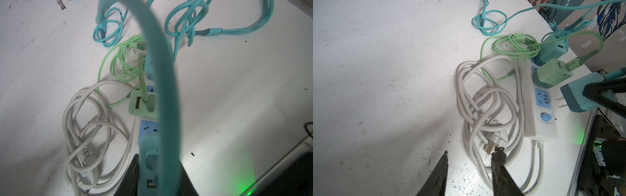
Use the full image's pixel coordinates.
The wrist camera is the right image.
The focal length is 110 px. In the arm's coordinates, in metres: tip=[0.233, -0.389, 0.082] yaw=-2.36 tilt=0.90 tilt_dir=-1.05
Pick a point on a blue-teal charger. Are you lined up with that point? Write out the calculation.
Blue-teal charger: pixel (553, 49)
Spot straight below the gripper: (452, 153)
Offset right in the picture ~ 0.161 m
Offset up in the picture ~ 0.159 m
Picture right, in the arm's axes = (cos(yaw), sin(yaw)) = (cos(-2.36), sin(-2.36)) = (-0.710, -0.704)
Picture up, in the arm's axes = (-sin(yaw), cos(yaw)) = (0.704, -0.710)
Move = offset right * picture right + offset up * picture up = 0.161 * (-0.710, -0.704) + 0.159 * (0.704, -0.710) = (-0.002, -0.226) m
Goal = tip + move = (0.233, -0.389) + (-0.002, -0.226) = (0.231, -0.615) m
Distance to move = sqrt((-0.002)**2 + (-0.226)**2) = 0.226 m
Lined up (within 0.02 m)? 0.226 >= 0.02, so no
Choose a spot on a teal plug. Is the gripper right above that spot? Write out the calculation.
Teal plug: pixel (580, 95)
Spot straight below the gripper: (452, 153)
Offset right in the picture ~ 0.165 m
Offset up in the picture ~ 0.071 m
Picture right, in the arm's axes = (cos(yaw), sin(yaw)) = (cos(-2.36), sin(-2.36)) = (-0.710, -0.704)
Picture up, in the arm's axes = (-sin(yaw), cos(yaw)) = (0.704, -0.710)
Move = offset right * picture right + offset up * picture up = 0.165 * (-0.710, -0.704) + 0.071 * (0.704, -0.710) = (-0.067, -0.167) m
Goal = tip + move = (0.233, -0.389) + (-0.067, -0.167) = (0.166, -0.556) m
Distance to move = sqrt((-0.067)**2 + (-0.167)**2) = 0.180 m
Lined up (within 0.02 m)? 0.180 >= 0.02, so no
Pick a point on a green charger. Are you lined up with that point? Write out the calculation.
Green charger: pixel (551, 73)
Spot straight below the gripper: (452, 153)
Offset right in the picture ~ 0.148 m
Offset up in the picture ~ 0.114 m
Picture right, in the arm's axes = (cos(yaw), sin(yaw)) = (cos(-2.36), sin(-2.36)) = (-0.710, -0.704)
Picture up, in the arm's axes = (-sin(yaw), cos(yaw)) = (0.704, -0.710)
Move = offset right * picture right + offset up * picture up = 0.148 * (-0.710, -0.704) + 0.114 * (0.704, -0.710) = (-0.025, -0.185) m
Goal = tip + move = (0.233, -0.389) + (-0.025, -0.185) = (0.208, -0.574) m
Distance to move = sqrt((-0.025)**2 + (-0.185)**2) = 0.187 m
Lined up (within 0.02 m)? 0.187 >= 0.02, so no
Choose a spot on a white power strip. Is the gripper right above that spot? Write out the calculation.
White power strip: pixel (531, 122)
Spot straight below the gripper: (452, 153)
Offset right in the picture ~ 0.133 m
Offset up in the picture ~ 0.045 m
Picture right, in the arm's axes = (cos(yaw), sin(yaw)) = (cos(-2.36), sin(-2.36)) = (-0.710, -0.704)
Picture up, in the arm's axes = (-sin(yaw), cos(yaw)) = (0.704, -0.710)
Move = offset right * picture right + offset up * picture up = 0.133 * (-0.710, -0.704) + 0.045 * (0.704, -0.710) = (-0.063, -0.126) m
Goal = tip + move = (0.233, -0.389) + (-0.063, -0.126) = (0.170, -0.515) m
Distance to move = sqrt((-0.063)**2 + (-0.126)**2) = 0.141 m
Lined up (within 0.02 m)? 0.141 >= 0.02, so no
